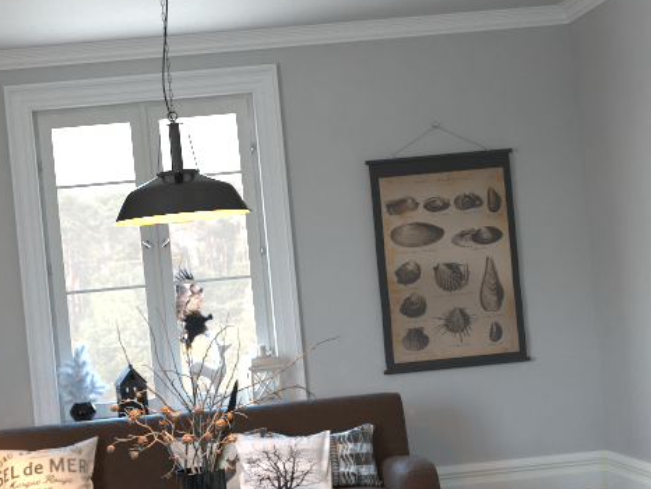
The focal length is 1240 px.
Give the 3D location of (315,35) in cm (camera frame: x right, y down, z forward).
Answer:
(-6, -110, 664)

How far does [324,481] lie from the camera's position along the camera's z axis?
5.61 metres

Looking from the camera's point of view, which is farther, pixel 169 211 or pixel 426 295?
pixel 426 295

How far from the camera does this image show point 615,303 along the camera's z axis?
658cm

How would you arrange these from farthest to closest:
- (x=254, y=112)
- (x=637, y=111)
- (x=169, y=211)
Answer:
(x=254, y=112), (x=637, y=111), (x=169, y=211)

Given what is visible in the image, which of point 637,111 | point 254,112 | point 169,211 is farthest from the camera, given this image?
point 254,112

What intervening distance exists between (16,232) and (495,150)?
8.44 ft

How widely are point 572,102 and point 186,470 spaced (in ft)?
11.3

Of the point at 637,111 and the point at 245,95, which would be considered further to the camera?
the point at 245,95

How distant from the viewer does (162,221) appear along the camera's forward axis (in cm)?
464

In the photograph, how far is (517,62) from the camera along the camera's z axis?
270 inches

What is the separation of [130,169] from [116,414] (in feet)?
4.25

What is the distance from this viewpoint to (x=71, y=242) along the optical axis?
6445 mm

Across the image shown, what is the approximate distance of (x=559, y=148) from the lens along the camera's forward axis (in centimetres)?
687

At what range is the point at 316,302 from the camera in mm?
6606

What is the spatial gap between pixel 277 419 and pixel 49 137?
6.34 ft

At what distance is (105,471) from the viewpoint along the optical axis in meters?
5.74

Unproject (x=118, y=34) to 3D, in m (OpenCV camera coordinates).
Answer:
(-1.05, -1.07, 6.26)

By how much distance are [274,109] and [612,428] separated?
246 cm

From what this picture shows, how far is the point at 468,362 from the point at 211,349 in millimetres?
1367

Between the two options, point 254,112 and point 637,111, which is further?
point 254,112

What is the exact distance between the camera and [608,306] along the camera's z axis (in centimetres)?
667

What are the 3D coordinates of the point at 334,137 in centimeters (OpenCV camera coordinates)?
(4, -57, 666)
